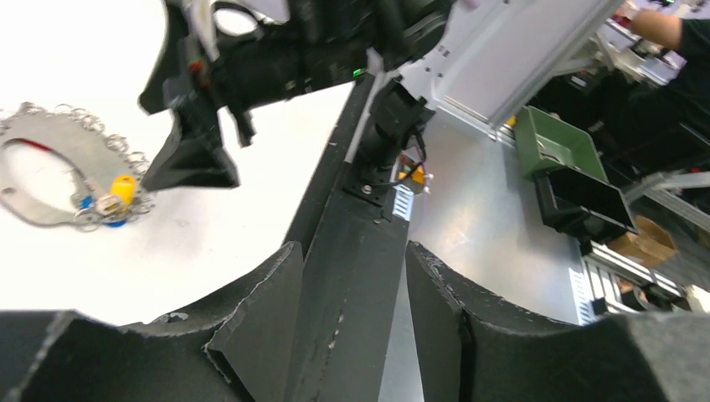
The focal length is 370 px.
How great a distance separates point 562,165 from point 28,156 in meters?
0.867

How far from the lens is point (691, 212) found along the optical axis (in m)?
3.017

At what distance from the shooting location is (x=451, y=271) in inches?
4.26

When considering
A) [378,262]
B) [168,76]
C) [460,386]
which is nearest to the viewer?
[460,386]

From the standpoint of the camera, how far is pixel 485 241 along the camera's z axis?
2.060ft

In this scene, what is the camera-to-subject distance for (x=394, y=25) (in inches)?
10.93

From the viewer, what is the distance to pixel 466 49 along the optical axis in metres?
0.457

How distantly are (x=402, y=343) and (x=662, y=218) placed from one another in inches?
150.78

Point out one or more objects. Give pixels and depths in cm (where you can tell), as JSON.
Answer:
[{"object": "black bin", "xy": [586, 201]}, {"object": "keyring", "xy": [59, 163]}, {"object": "green bin", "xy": [556, 152]}, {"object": "black base rail", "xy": [352, 251], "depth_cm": 49.6}]

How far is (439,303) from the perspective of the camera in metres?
0.090

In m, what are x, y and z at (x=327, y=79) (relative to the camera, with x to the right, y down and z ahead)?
(-0.025, -0.100, 0.290)

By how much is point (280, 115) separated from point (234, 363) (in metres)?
0.558

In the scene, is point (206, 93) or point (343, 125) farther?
point (343, 125)

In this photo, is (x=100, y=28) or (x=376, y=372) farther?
(x=100, y=28)

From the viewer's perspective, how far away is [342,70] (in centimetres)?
28.8

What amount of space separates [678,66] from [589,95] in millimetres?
776

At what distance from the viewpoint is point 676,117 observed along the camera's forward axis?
1.501 metres

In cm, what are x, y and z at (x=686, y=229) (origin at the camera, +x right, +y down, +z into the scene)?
(299.2, 22.8, 328.3)
